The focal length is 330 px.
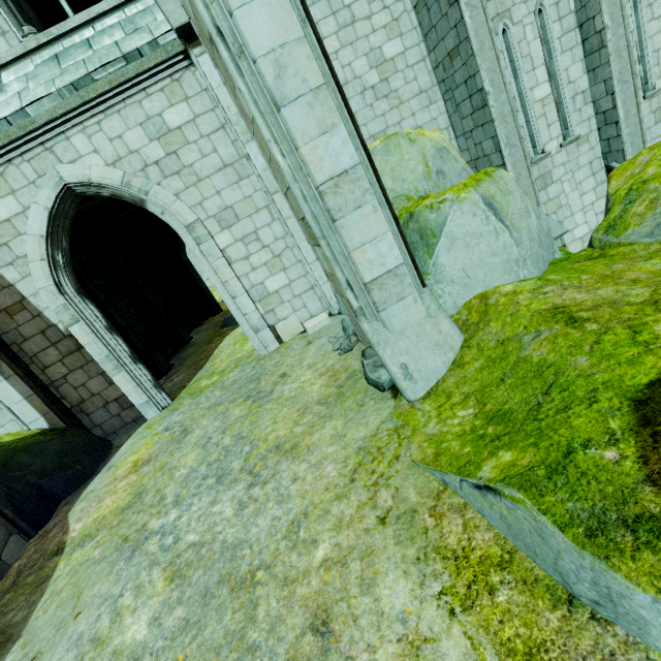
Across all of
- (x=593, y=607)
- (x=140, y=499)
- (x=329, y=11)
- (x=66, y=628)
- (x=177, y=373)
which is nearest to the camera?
(x=593, y=607)

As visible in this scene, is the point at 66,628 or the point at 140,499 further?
the point at 140,499

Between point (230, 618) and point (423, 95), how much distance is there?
413 inches

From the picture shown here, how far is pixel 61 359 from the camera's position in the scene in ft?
23.1

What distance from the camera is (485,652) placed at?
167 centimetres

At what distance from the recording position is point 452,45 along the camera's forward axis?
7.27 meters

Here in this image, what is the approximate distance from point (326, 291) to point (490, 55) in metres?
6.04

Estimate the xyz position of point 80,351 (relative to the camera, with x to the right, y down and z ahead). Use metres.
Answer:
(-5.35, 0.45, 7.06)

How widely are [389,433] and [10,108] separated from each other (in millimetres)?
8092

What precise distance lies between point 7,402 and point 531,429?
9156 millimetres

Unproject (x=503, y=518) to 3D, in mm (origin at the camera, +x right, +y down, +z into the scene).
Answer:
(1049, 1143, 2004)

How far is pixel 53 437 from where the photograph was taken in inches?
257

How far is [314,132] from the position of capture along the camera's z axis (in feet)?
9.96

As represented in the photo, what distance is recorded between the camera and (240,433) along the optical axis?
494 cm

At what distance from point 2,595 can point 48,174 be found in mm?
6647

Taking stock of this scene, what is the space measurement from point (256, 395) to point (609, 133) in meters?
10.5

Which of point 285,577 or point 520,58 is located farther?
point 520,58

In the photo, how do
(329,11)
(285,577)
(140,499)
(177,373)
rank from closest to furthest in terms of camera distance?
(285,577), (140,499), (329,11), (177,373)

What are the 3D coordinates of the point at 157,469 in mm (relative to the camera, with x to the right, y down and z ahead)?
(-2738, 2198, 5230)

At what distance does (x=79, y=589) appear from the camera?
363 cm

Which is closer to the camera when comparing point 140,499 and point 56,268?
point 140,499

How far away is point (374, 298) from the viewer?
3.58 meters

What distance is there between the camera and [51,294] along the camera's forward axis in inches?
260
